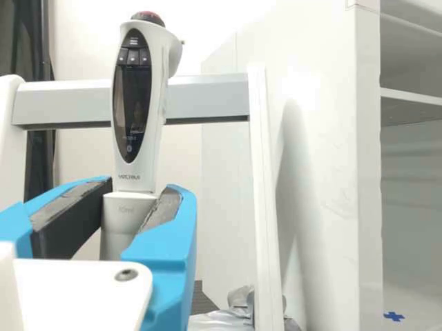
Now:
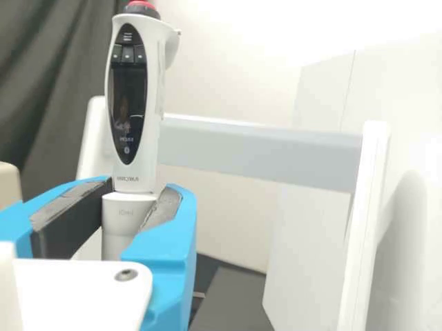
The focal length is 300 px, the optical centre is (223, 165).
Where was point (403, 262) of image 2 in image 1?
[297, 170]
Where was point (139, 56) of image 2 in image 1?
moved
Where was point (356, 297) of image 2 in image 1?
[263, 192]
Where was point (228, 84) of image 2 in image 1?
hidden
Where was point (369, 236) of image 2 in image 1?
[264, 143]
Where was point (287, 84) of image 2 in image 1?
hidden
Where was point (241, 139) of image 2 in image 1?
hidden
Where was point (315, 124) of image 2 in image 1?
hidden
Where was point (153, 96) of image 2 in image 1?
moved
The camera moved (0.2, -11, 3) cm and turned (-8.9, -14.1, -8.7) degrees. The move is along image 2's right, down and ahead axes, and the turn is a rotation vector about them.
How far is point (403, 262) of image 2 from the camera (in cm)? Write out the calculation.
Match in image 1: (297, 170)
Lens distortion: small
Without the rotation = (297, 170) rotated by (8.9, 14.1, 8.7) degrees = (385, 140)
Parallax in y = 140 - 262 = -122 px
Pixels from centre = 140 - 165 = -25 px
Depth = (focal length × move down - pixels from centre × move ahead) / parallax = (300 × (-11) - (-25) × 3) / (-122) = (-3300 - (-75)) / (-122) = -3225 / (-122) = 26.4 cm
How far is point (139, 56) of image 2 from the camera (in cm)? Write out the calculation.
Match in image 1: it moved, so can't triangulate
Depth ≈ 11.8 cm
